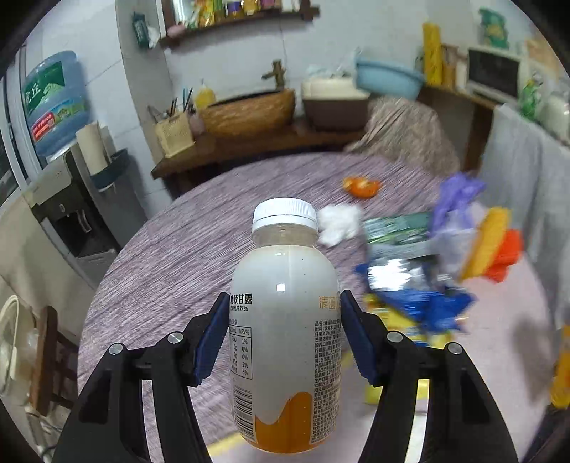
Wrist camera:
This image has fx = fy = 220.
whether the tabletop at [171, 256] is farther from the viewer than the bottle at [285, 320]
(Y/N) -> Y
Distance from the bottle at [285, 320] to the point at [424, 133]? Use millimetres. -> Around 908 millimetres.
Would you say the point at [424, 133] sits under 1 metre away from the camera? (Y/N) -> Y
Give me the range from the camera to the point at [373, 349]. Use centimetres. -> Estimated at 7.1 centimetres.
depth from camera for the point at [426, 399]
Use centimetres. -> 13.5 centimetres from the camera.
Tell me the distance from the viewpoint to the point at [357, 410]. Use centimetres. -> 14.6 centimetres, roughly.
